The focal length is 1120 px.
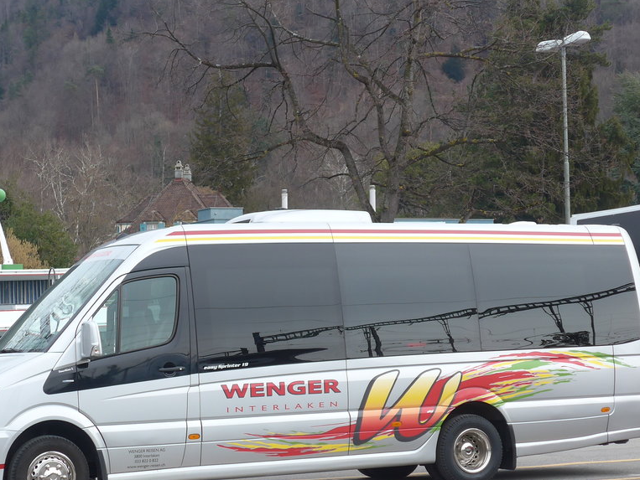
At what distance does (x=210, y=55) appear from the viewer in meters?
26.4

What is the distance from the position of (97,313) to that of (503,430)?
4.67 m

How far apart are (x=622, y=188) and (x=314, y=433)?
53.7 metres

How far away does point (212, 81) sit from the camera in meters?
26.2

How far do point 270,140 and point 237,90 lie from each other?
121ft

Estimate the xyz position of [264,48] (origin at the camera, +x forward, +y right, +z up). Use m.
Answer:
(26.12, -1.29, 4.44)

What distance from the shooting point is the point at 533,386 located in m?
12.2

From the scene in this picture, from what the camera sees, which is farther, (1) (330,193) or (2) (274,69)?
(1) (330,193)

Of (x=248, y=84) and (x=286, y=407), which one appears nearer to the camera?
(x=286, y=407)

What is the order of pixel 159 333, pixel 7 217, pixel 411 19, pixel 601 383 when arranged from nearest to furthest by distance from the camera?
pixel 159 333 → pixel 601 383 → pixel 411 19 → pixel 7 217

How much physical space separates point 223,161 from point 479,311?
47.8ft

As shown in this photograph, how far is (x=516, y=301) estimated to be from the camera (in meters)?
12.5

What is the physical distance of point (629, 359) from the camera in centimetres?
1282

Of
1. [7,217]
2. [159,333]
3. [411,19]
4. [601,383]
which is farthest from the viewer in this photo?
[7,217]

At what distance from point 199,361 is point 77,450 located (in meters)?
1.42

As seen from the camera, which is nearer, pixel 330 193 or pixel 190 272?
pixel 190 272

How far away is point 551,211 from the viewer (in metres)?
46.0

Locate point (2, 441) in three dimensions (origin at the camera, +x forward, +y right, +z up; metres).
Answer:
(9.90, -2.85, -1.82)

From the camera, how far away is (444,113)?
25971mm

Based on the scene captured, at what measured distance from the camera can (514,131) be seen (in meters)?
25.6

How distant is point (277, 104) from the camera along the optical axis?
2657 cm

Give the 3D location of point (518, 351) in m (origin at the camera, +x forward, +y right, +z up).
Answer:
(12.25, 2.16, -1.22)

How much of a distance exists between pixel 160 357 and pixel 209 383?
21.2 inches
